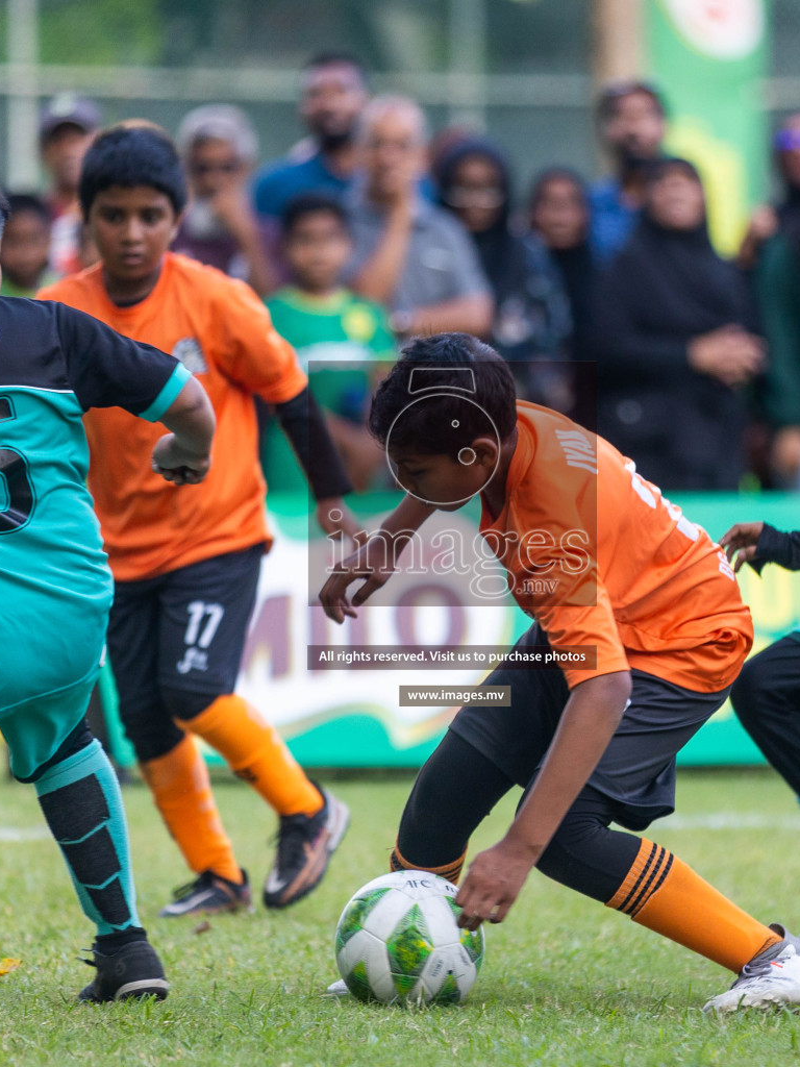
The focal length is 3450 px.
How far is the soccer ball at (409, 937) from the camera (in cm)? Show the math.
Edges: (335, 936), (483, 936)
Physical size ≈ 31.1 cm
Apparent size = 483 − 335 = 148 px
Depth = focal length × physical size / apparent size = 3450 × 31.1 / 148 = 725.0 cm
